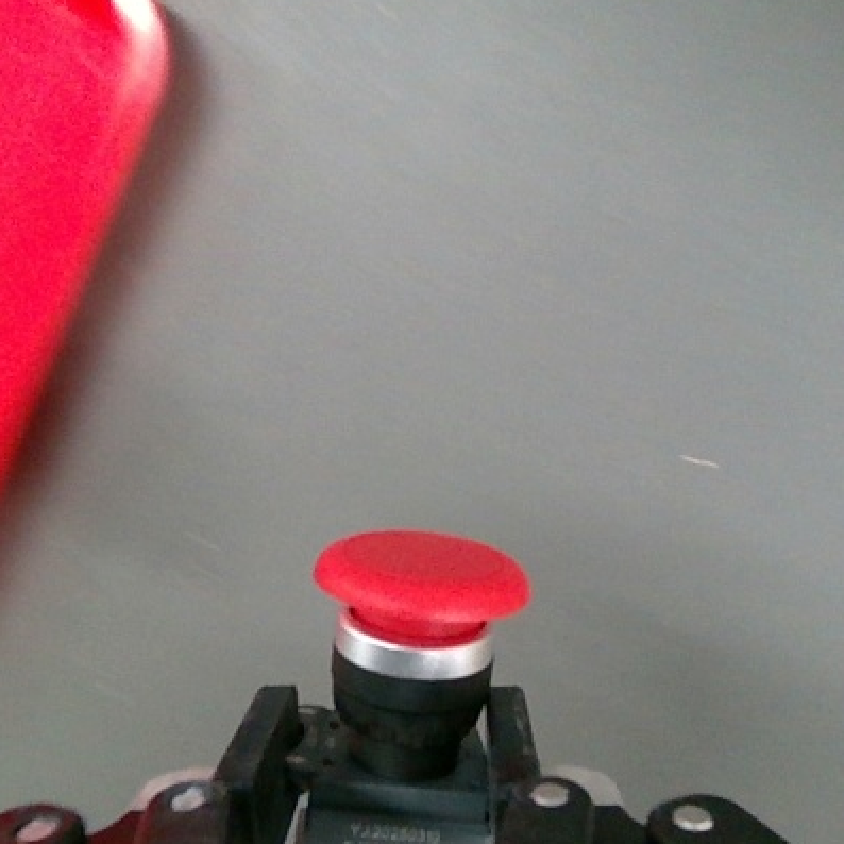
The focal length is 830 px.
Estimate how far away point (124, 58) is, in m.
0.310
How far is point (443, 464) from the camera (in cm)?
33.6
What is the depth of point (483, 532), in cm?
34.1
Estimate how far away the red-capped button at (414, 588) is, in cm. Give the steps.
True size ≈ 3.8 cm
Edges: (316, 582), (531, 596)
Size in the image = √((531 - 316)² + (596 - 582)²) = 215 px
Depth = focal length · true size / size in the image = 830 · 3.8 / 215 = 14.7 cm
